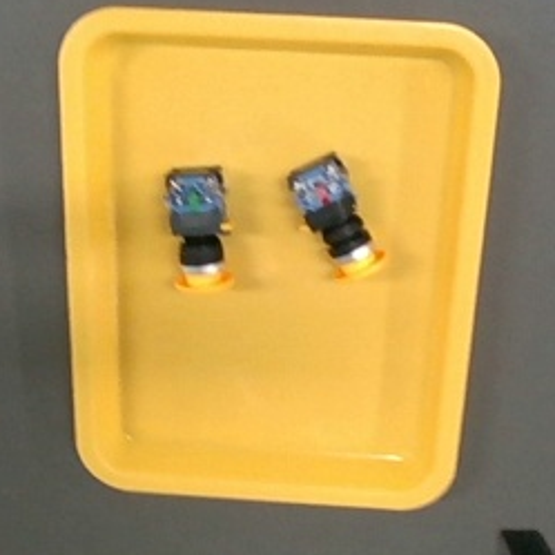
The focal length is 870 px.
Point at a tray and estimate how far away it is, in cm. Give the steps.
Pixel: (257, 388)
Edge pixels: (66, 247), (480, 269)
Apparent size = √((480 - 66)² + (269 - 247)²) = 415 px
Physical size ≈ 26.9 cm
Depth = focal length · physical size / apparent size = 870 · 26.9 / 415 = 56.4 cm
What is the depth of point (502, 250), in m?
0.575
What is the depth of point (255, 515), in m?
0.653
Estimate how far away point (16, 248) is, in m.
0.598
